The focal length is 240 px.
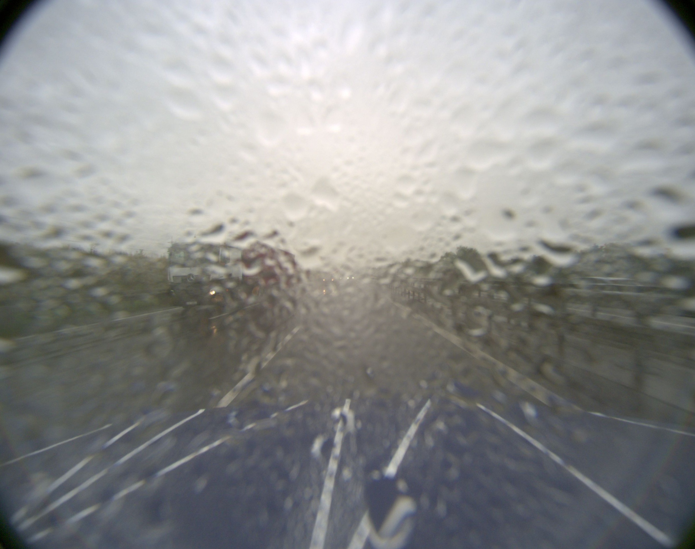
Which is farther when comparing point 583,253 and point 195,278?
point 583,253

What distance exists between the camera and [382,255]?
3233 mm

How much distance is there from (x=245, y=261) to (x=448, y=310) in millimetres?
11211

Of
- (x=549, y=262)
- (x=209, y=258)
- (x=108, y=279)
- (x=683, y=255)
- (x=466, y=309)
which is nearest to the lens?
(x=466, y=309)

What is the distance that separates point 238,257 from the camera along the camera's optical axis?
13453mm

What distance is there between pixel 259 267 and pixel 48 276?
474 inches

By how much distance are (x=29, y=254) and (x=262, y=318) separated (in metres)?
16.9

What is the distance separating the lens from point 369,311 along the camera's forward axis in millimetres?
10461

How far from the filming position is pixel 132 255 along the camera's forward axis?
2342 centimetres

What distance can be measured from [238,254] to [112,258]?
15.7 metres

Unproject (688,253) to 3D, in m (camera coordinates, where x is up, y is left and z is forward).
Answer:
(2.11, -29.92, 21.49)

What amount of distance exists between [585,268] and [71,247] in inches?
2060

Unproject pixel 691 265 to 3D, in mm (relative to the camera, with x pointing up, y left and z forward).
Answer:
(965, -28511, 20315)

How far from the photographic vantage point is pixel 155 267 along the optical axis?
23.7 metres

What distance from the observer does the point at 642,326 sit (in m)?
7.48

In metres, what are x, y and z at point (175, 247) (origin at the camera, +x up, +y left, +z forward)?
(1.42, 8.28, 11.64)

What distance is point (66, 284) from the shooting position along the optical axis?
14722 mm

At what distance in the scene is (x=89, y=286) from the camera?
15.7m

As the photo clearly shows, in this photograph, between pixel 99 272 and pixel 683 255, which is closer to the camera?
pixel 99 272

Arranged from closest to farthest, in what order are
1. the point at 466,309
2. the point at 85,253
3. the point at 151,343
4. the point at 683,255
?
1. the point at 151,343
2. the point at 466,309
3. the point at 85,253
4. the point at 683,255

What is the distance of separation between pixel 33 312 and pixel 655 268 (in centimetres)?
4212

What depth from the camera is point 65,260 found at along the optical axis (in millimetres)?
15094

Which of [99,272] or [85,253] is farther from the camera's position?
[85,253]
